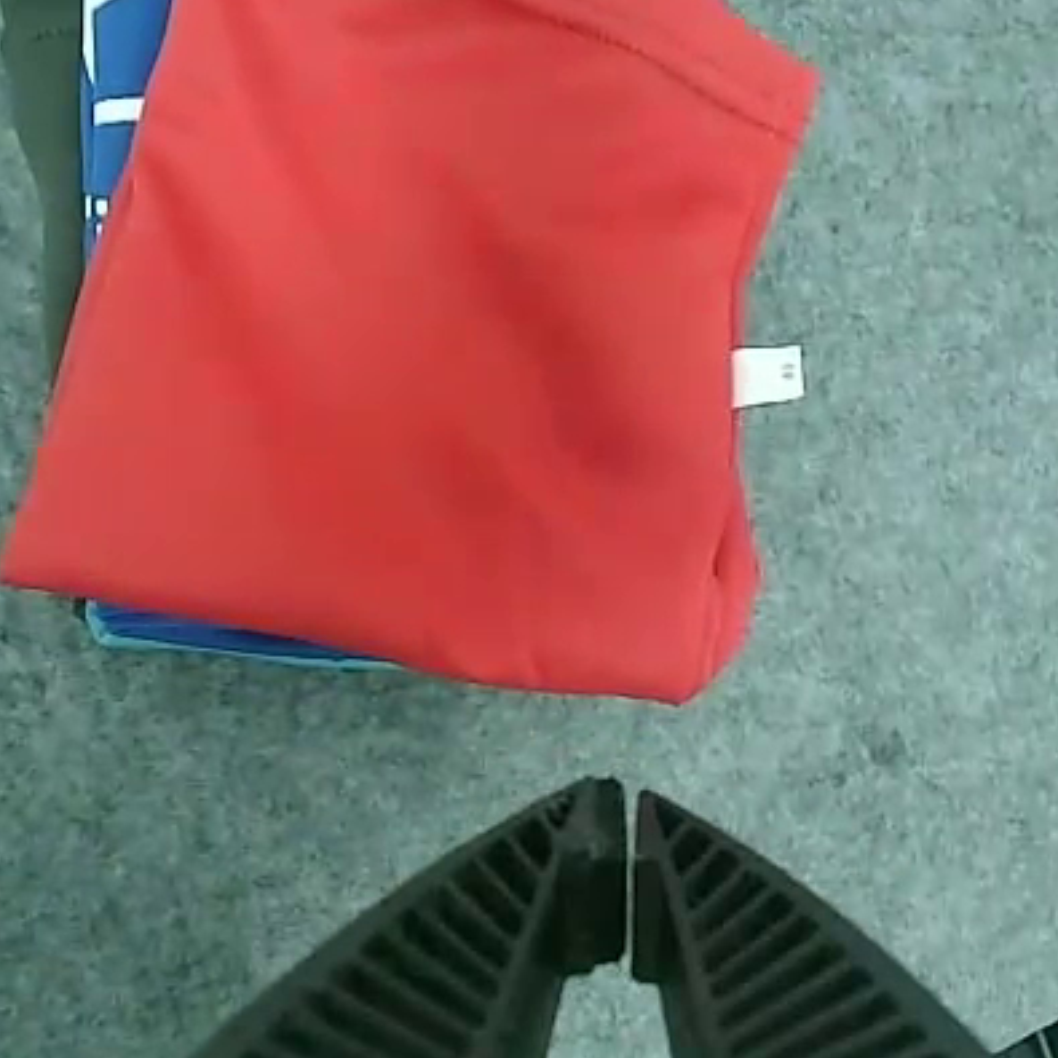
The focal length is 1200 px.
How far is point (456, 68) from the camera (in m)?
0.26
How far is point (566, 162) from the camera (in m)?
0.26
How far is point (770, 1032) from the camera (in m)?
0.10
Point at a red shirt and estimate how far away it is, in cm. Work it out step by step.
Position in the image: (416, 328)
Edge pixels: (86, 271), (735, 348)
Span in the image = √((735 - 86)² + (348 - 271)²) = 654 px
Physical span ≈ 13.5 cm
Depth = focal length × physical span / span in the image = 1200 × 13.5 / 654 = 24.8 cm
